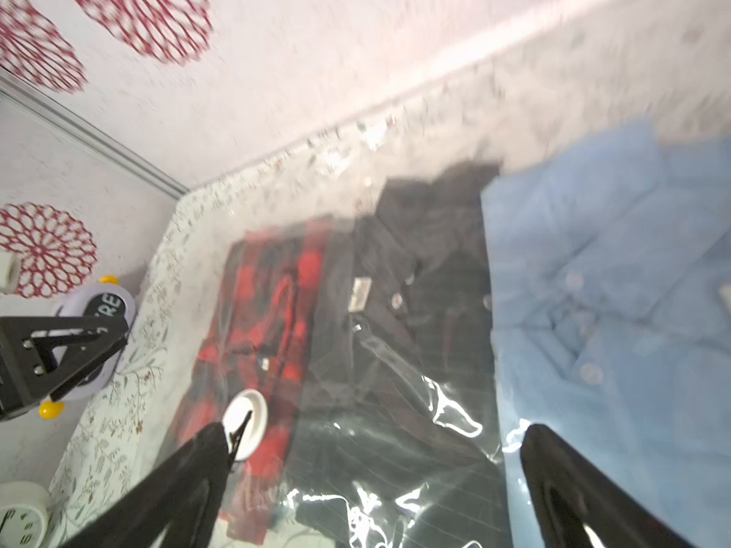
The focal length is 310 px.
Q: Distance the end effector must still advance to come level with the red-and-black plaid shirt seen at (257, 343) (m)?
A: approximately 0.252 m
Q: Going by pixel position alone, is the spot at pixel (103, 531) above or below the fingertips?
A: below
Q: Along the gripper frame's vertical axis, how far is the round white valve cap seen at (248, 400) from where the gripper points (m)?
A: down 0.200 m
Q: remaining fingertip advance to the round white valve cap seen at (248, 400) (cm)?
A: approximately 19.3 cm
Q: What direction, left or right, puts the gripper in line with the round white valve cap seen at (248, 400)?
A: left
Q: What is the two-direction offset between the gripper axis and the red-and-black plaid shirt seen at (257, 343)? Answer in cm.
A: left 15.7 cm, down 17.0 cm
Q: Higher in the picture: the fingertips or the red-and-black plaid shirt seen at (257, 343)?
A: the red-and-black plaid shirt seen at (257, 343)
